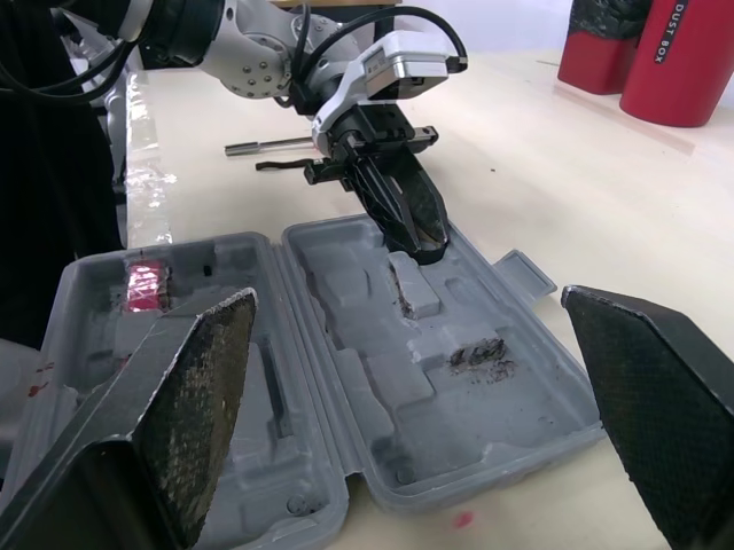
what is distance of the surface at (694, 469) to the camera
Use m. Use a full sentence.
Seen from the camera, the surface at (694, 469) lies at a depth of 0.062 m.
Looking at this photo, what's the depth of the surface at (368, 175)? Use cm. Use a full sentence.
Seen from the camera, the surface at (368, 175) lies at a depth of 29.2 cm.
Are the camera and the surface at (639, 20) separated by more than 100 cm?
no
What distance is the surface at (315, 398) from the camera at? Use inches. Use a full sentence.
The surface at (315, 398) sits 8.0 in from the camera.
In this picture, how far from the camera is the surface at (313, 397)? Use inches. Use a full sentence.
Along the camera's viewing axis, the surface at (313, 397) is 8.1 in out.
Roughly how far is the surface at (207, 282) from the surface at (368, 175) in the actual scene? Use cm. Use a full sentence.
A string stretched from the surface at (207, 282) to the surface at (368, 175) would measure 12.3 cm.
